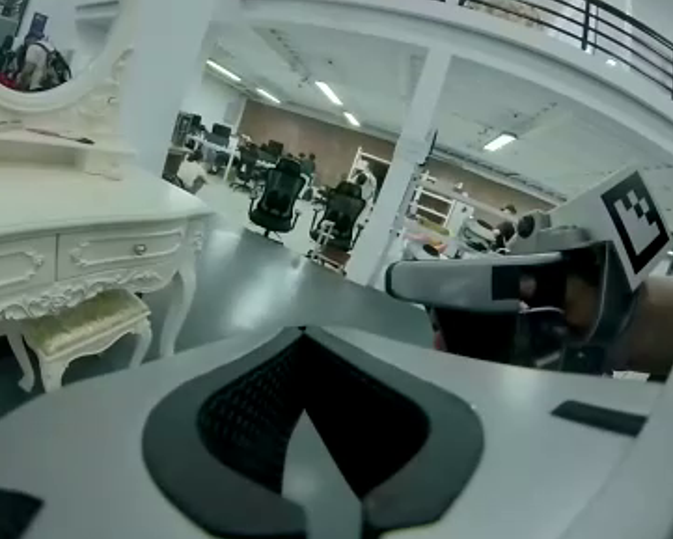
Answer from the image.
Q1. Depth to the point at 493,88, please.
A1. 2796 millimetres

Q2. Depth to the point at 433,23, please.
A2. 1935 millimetres

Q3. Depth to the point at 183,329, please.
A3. 1370 millimetres

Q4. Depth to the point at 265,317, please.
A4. 1809 millimetres

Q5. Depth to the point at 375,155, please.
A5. 4638 millimetres

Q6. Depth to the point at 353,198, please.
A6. 3475 millimetres

